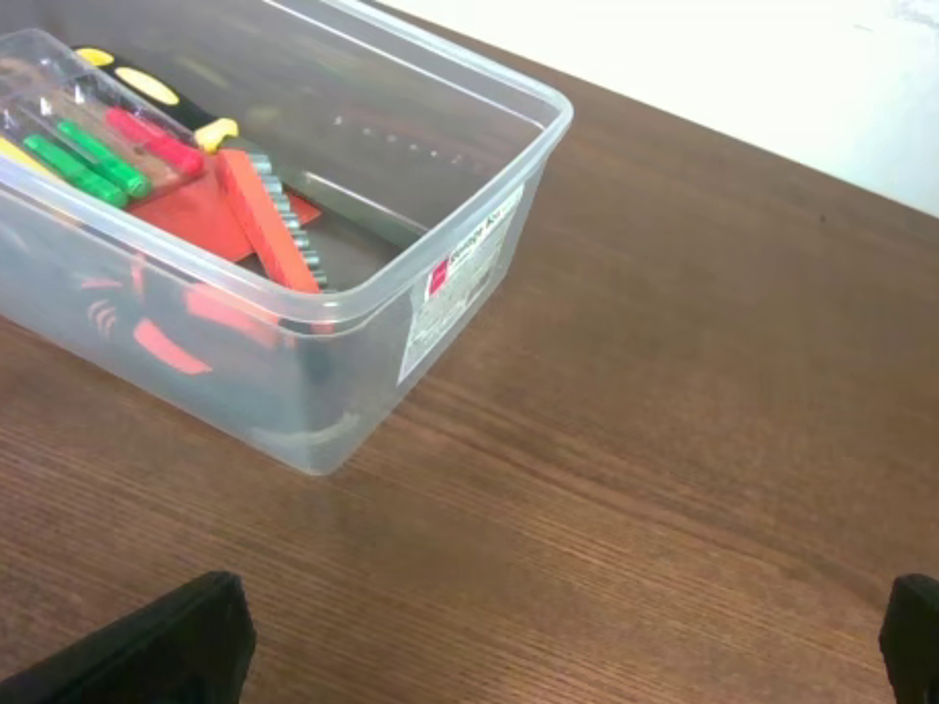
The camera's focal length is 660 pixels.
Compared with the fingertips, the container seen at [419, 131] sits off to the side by 76 mm to the left.
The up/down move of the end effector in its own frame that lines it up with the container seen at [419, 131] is 40 mm up.
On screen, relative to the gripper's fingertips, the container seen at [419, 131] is higher.
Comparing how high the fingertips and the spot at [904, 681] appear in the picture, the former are higher.
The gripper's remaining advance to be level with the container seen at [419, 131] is 281 mm.
